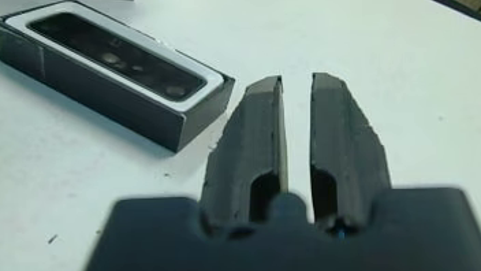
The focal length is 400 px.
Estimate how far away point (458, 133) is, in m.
0.305
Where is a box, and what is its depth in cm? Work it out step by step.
Location: (100, 62)
Opposite edges: (10, 15), (212, 120)
Size in the image = sqrt((212 - 10)**2 + (120 - 15)**2) = 228 px
Actual size ~ 10.9 cm
Depth = focal length * actual size / size in the image = 400 * 10.9 / 228 = 19.1 cm
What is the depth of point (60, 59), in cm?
18.5
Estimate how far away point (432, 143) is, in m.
0.278
